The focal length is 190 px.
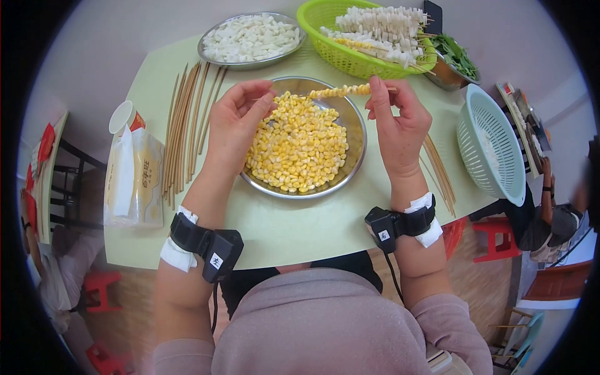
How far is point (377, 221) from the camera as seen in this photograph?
239 millimetres

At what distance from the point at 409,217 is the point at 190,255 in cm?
27.6

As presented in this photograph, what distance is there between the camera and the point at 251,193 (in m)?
0.276

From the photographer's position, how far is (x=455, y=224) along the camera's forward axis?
3.333 feet

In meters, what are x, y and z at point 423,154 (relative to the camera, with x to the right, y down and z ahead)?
(0.234, -0.060, 0.343)

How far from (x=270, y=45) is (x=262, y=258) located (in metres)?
0.408

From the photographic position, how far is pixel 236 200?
0.271 metres

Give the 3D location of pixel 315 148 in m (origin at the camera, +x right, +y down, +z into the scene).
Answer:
(0.008, -0.054, 0.294)

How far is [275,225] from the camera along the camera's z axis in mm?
272

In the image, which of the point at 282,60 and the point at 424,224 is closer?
the point at 424,224

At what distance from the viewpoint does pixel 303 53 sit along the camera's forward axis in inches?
14.45

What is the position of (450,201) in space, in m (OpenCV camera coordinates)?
(0.297, 0.036, 0.325)

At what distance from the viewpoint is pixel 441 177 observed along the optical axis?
33.5 cm

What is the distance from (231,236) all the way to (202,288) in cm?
9.1

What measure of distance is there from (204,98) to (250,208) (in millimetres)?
232

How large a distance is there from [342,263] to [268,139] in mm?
391

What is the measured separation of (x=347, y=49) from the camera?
255mm

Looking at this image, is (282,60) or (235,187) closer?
(235,187)

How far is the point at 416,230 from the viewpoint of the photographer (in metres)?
0.227

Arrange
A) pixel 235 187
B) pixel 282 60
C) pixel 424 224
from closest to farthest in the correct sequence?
pixel 424 224 < pixel 235 187 < pixel 282 60

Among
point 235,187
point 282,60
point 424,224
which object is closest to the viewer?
point 424,224

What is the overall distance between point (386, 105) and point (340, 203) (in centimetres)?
16.4
